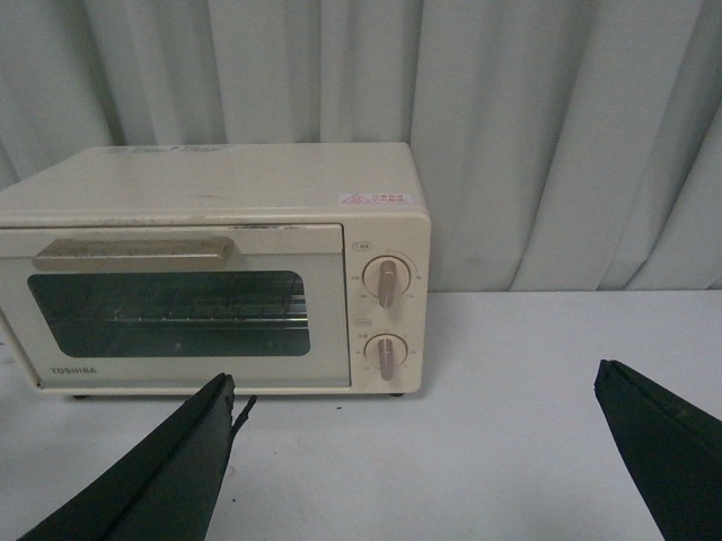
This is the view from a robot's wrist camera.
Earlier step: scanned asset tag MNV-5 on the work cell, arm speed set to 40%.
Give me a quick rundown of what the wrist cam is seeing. A cream Toshiba toaster oven with two knobs on its right side sits on the left of a white surface. Pale curtains hang behind it, and the right side of the surface is clear. Two dark gripper fingers show at the bottom left and right edges.
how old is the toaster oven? Can't tell from the photo.
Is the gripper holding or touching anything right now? No, it looks empty.
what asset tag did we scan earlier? The scanned asset tag was MNV-5.
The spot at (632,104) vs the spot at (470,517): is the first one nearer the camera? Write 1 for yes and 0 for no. 0
